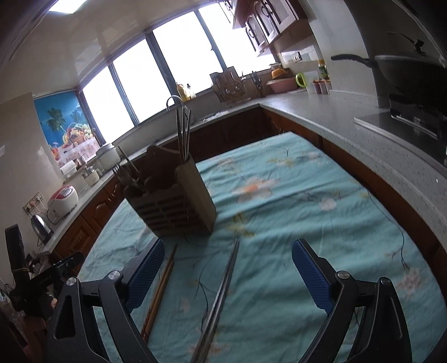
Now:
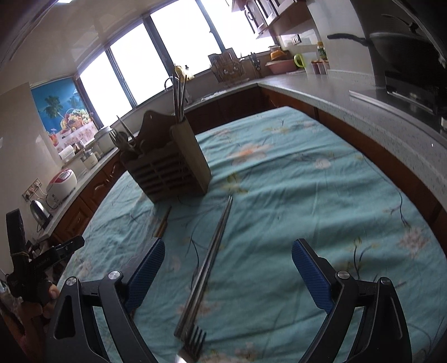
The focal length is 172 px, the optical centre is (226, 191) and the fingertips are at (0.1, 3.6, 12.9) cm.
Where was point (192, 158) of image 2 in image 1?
[197, 198]
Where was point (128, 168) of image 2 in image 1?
[131, 203]
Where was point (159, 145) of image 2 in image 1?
[163, 186]
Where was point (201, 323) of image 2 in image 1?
[212, 361]
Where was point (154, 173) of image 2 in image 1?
[159, 212]
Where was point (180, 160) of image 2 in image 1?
[185, 202]
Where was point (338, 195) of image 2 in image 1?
[342, 240]
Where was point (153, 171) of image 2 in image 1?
[158, 210]
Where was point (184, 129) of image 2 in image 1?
[189, 169]
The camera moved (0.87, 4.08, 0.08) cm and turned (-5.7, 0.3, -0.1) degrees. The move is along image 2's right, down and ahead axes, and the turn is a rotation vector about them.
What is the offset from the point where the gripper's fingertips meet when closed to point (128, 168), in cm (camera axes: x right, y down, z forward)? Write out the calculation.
Match in image 1: (131, 203)
Lens distortion: too large to triangulate
Depth ≈ 29.5 cm
Right of the camera ≈ -19.3 cm
Down from the camera ≈ -4.5 cm
From the fingertips = (right, down, depth) - fingertips = (-19.3, -4.5, 29.5) - (0.1, 3.6, 12.9) = (-19.4, -8.1, 16.6) cm
Between the fingers? no
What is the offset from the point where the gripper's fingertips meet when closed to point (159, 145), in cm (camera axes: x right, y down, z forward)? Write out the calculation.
Match in image 1: (163, 186)
Lens distortion: too large to triangulate
Depth ≈ 26.8 cm
Right of the camera ≈ -11.4 cm
Down from the camera ≈ -7.7 cm
From the fingertips = (right, down, depth) - fingertips = (-11.4, -7.7, 26.8) - (0.1, 3.6, 12.9) = (-11.5, -11.3, 13.9) cm
Between the fingers? no
